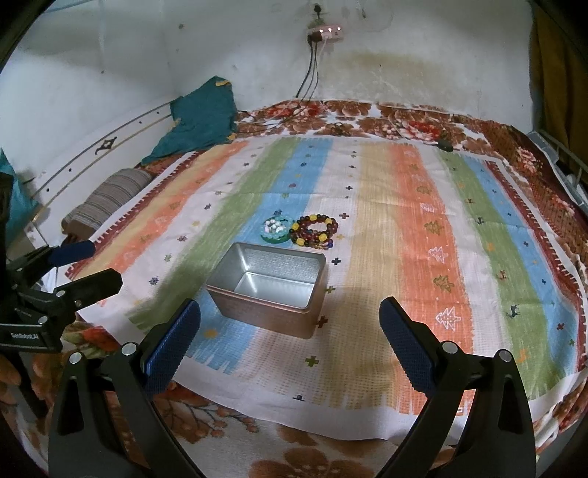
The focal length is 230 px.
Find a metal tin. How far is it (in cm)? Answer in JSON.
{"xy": [270, 288], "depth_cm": 34.4}
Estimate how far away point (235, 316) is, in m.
0.296
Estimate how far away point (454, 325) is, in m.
0.245
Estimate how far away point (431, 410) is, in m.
0.041
